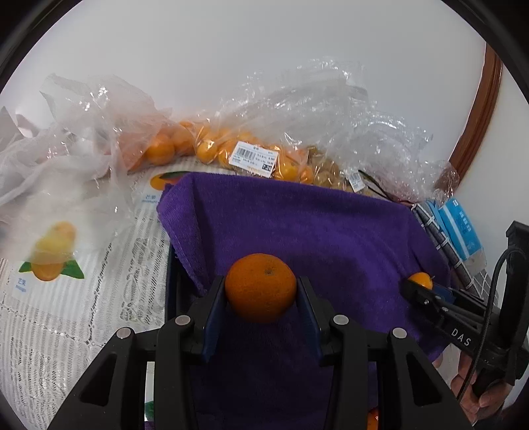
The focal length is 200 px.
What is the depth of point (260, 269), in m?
0.108
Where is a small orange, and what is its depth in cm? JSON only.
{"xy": [260, 284], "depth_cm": 10.2}
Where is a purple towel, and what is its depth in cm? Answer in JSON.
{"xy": [355, 245], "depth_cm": 21.7}
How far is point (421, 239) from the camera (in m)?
0.234
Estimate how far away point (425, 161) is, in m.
0.407
